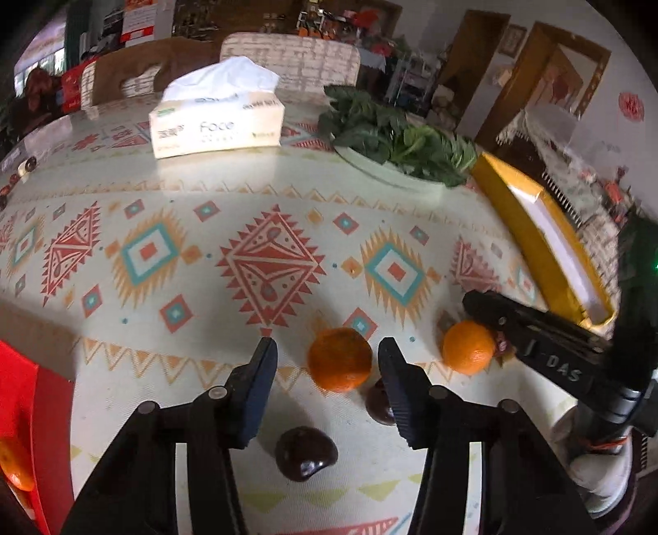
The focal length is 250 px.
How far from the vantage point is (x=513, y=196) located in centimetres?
27.0

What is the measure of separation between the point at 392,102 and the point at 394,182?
3755 millimetres

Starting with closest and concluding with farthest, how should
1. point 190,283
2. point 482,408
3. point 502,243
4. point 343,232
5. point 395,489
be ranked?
point 482,408, point 395,489, point 190,283, point 343,232, point 502,243

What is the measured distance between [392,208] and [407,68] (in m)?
3.791

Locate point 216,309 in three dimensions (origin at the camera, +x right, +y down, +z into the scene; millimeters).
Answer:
(-66, 19, 138)

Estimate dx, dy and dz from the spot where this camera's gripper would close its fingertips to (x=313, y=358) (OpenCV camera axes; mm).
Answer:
(-7, 3, -15)

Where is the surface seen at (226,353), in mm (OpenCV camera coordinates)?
(-55, 41, 126)

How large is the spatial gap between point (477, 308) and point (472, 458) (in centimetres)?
10.5

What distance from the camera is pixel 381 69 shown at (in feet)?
6.225

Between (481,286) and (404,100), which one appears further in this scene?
(404,100)

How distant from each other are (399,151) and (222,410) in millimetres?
272

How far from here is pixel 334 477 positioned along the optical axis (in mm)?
100

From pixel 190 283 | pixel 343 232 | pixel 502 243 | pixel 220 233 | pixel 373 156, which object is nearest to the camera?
pixel 190 283

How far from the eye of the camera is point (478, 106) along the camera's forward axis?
1957mm

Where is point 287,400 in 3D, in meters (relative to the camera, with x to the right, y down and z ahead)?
(-0.021, 0.064, 0.120)

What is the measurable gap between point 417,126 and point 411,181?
76 mm

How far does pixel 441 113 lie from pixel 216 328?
3590mm

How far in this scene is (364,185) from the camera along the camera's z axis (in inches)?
9.56

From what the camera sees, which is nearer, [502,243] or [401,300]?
[401,300]

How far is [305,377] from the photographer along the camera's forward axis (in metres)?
0.129

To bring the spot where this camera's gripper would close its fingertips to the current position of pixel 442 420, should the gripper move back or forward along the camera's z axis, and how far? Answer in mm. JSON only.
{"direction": "back", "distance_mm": 71}

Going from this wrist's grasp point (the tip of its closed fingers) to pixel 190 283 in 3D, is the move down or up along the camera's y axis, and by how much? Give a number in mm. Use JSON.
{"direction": "up", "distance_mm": 31}

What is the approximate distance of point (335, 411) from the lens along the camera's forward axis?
0.399 feet

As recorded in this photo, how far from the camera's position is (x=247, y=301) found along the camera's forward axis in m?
0.146

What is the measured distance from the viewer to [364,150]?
23.7 cm

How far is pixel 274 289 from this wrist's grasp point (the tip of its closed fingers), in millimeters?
49

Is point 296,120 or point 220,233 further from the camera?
point 296,120
